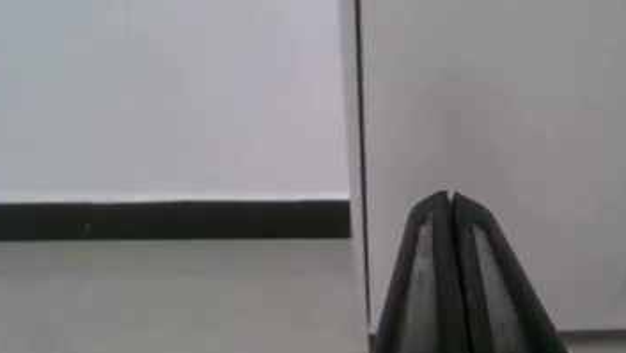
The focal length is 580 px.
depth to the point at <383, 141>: 13in.
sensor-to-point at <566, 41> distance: 11in.
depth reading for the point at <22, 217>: 26in.
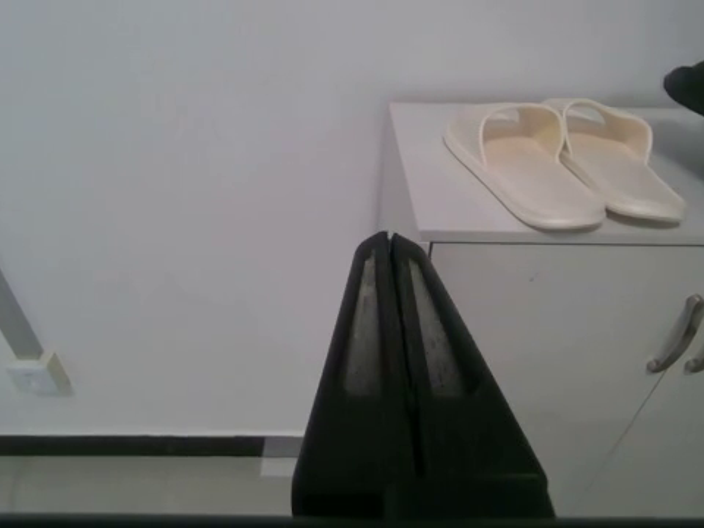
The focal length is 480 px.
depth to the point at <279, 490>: 30in.
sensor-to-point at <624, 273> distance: 12in.
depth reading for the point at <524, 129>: 14in.
